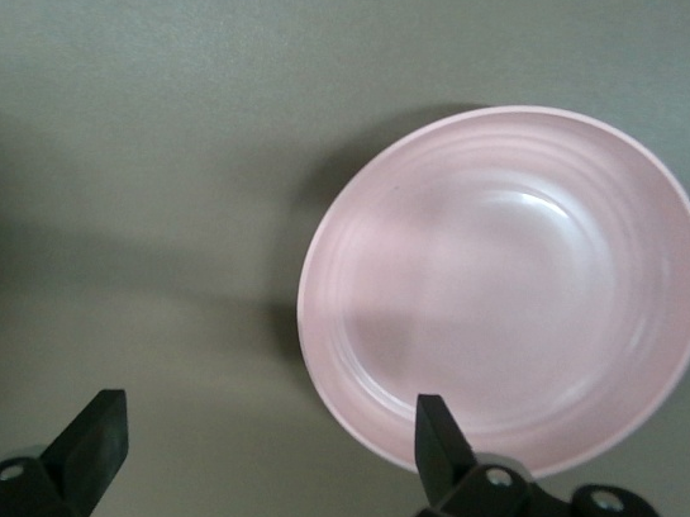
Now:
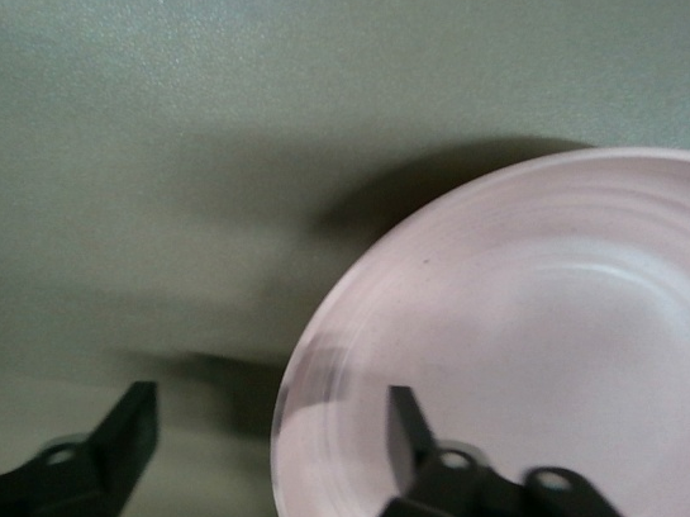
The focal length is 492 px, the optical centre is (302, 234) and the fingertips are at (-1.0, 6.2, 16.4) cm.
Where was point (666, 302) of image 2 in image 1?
[556, 212]
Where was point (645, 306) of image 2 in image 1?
[543, 216]
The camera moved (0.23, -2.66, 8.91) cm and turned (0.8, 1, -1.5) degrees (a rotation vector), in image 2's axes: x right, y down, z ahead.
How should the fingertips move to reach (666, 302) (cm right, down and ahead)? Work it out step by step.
Match in image 1: (556, 212)
Lens distortion: small
Without the rotation = (556, 212) rotated by (-0.8, -1, 1.5) degrees = (546, 226)
Parallax in x = 546 - 666 = -120 px
Pixels from centre = 546 - 302 = 244 px
Depth = (focal length * move right - pixels from centre * move ahead) / parallax = (492 * 0.23 - 244 * 8.91) / (-120) = (113.16 - 2174.04) / (-120) = -2060.88 / (-120) = 17.2 cm
Right of the camera ~ 12.9 cm
Down from the camera ~ 2.4 cm
Offset = (right, down, depth) - fingertips = (12.9, 2.4, 17.2) - (-1.0, 6.2, 16.4) = (13.9, -3.8, 0.8) cm
Between the fingers? no
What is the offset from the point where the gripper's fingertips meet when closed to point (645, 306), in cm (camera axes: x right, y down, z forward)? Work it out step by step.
Match in image 1: (543, 216)
Lens distortion: small
Without the rotation = (543, 216) rotated by (-0.8, -1, 1.5) degrees = (533, 229)
Parallax in x = 533 - 645 = -112 px
Pixels from centre = 533 - 302 = 231 px
Depth = (focal length * move right - pixels from centre * move ahead) / parallax = (492 * 0.23 - 231 * 8.91) / (-112) = (113.16 - 2058.21) / (-112) = -1945.05 / (-112) = 17.4 cm
Right of the camera = (x - centre x) * depth / focal length = (645 - 302) * 17.4 / 492 = 12.1 cm
Down from the camera = (y - centre y) * depth / focal length = (306 - 234) * 17.4 / 492 = 2.5 cm
Offset = (right, down, depth) - fingertips = (12.1, 2.5, 17.4) - (-1.0, 6.2, 16.4) = (13.1, -3.7, 1.0) cm
Between the fingers? no
